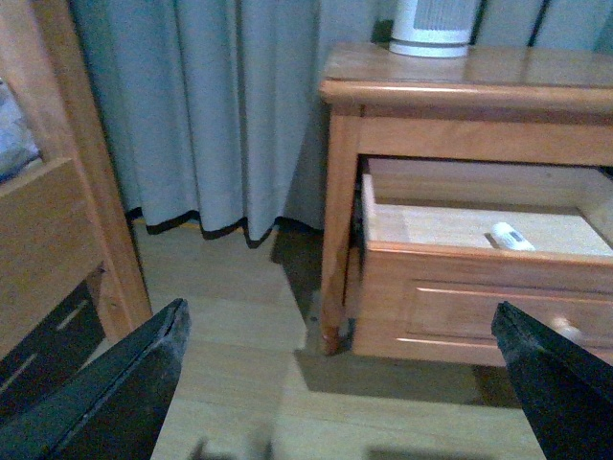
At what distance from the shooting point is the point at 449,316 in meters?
0.381

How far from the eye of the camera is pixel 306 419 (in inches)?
24.31

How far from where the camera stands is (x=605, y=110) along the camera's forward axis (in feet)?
1.417

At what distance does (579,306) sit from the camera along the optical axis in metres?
0.356

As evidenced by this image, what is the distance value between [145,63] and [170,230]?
1.478 feet

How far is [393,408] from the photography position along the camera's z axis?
63.3cm

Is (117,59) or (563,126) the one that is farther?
(117,59)

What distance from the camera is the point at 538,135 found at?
0.462m

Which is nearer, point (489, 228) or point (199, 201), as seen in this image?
point (489, 228)

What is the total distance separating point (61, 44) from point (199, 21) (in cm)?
35.3

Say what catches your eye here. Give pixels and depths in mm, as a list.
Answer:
- tall wooden frame post (86, 163): 504 mm

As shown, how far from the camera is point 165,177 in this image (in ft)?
3.125

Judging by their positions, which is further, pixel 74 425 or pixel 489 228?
pixel 489 228

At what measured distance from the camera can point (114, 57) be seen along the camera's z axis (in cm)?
80.1

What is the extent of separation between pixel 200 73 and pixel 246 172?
24.1cm

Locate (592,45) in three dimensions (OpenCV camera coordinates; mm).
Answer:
(526, -349, 697)

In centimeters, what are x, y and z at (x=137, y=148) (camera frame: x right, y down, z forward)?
(-38.9, -20.2, 87.8)

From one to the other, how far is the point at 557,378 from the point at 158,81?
3.017 feet
